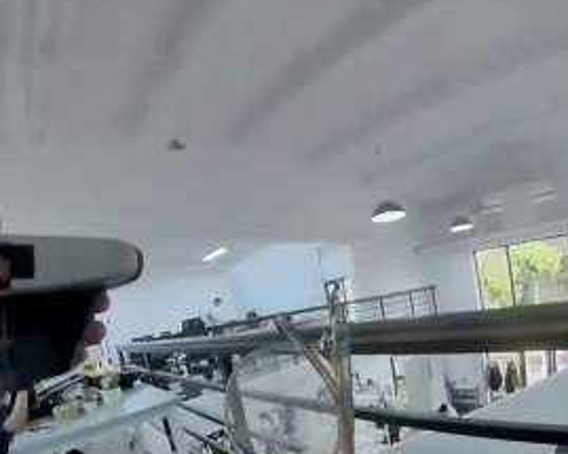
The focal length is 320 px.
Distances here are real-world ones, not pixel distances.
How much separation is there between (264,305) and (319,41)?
496.7cm

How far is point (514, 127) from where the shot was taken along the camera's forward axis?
169.16 inches

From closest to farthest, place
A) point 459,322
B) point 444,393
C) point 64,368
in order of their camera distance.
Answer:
1. point 64,368
2. point 459,322
3. point 444,393

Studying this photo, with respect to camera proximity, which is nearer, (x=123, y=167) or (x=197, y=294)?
(x=123, y=167)

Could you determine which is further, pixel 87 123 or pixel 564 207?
pixel 564 207

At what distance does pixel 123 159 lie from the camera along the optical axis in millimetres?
4299

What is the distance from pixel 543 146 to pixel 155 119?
19.716 feet

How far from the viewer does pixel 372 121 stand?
15.160ft

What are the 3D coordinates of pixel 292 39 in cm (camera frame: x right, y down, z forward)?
(2.6, -193.2, 325.9)

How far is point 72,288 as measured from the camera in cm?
16.4

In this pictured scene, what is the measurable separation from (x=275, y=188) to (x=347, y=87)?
2013 mm

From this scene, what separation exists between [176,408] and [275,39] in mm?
3344

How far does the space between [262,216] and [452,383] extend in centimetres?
635.0

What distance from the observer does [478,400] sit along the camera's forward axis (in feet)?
20.048

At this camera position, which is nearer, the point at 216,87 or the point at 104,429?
the point at 104,429

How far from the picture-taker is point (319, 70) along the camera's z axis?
145.84 inches

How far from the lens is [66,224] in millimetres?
4133

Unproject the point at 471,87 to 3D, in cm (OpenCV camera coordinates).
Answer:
(231.5, -195.7, 373.9)

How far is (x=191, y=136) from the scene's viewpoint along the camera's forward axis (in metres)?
4.606

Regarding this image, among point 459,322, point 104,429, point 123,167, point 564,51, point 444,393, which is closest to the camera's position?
point 459,322

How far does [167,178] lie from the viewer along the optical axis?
4623mm

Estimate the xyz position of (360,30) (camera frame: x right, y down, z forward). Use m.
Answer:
(0.682, -2.047, 3.149)

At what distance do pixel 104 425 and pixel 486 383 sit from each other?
8.176m
